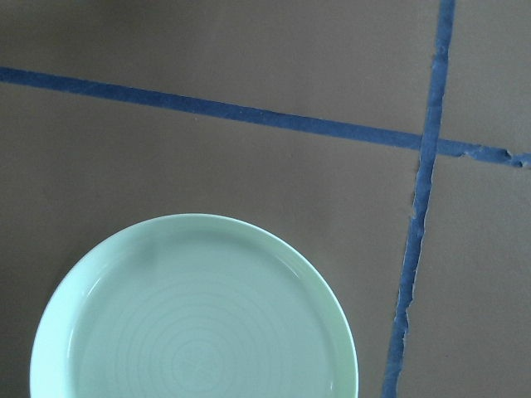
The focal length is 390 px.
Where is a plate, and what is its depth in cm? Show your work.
Pixel: (194, 306)
Endpoints: (47, 305), (339, 305)
Apparent size = 339 - 47 = 292 px
Actual size ≈ 16.9 cm
Depth = focal length * actual size / apparent size = 390 * 16.9 / 292 = 22.6 cm
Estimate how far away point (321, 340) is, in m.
0.229
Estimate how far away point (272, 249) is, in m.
0.228
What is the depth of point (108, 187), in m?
0.245
